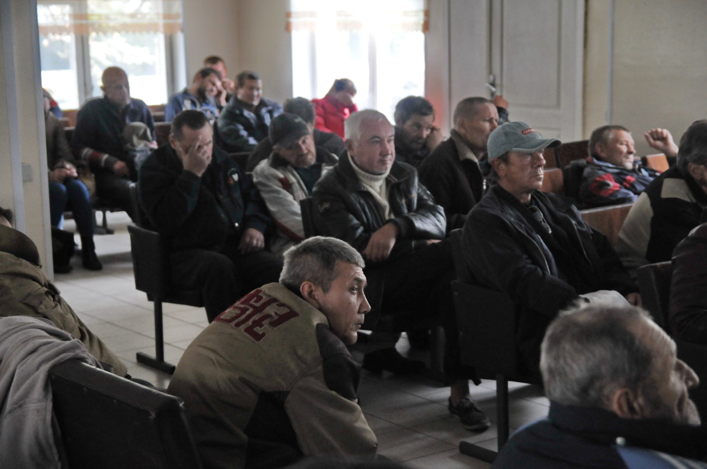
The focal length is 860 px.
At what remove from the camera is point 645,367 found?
45.4 inches

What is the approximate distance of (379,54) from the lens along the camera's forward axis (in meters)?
9.09

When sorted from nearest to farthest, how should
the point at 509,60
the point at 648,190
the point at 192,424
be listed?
the point at 192,424, the point at 648,190, the point at 509,60

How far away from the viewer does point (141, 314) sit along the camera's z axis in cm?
467

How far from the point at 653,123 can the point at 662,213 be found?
3.25 m

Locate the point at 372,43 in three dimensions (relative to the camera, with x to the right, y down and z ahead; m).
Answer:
(0.20, -2.02, 9.11)

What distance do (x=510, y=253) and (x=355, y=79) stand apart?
277 inches

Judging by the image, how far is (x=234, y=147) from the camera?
6320 millimetres

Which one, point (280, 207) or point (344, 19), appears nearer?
point (280, 207)

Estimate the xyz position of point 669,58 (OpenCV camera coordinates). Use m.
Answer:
(2.15, -1.20, 5.88)

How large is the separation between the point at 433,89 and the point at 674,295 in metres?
6.09

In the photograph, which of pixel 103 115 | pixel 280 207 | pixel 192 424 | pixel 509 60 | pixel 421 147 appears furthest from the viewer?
pixel 509 60

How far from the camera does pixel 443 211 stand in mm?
3475

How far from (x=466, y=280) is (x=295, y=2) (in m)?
7.32

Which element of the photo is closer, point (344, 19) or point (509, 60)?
point (509, 60)

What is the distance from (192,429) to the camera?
1642mm

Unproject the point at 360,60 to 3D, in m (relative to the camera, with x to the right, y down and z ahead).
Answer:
(0.08, -1.88, 9.30)

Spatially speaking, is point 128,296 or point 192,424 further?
point 128,296

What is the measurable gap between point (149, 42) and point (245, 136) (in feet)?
15.3

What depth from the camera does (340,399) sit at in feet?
5.45

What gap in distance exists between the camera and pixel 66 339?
5.69 feet

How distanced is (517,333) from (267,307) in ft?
3.30

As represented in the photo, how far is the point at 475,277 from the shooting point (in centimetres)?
270
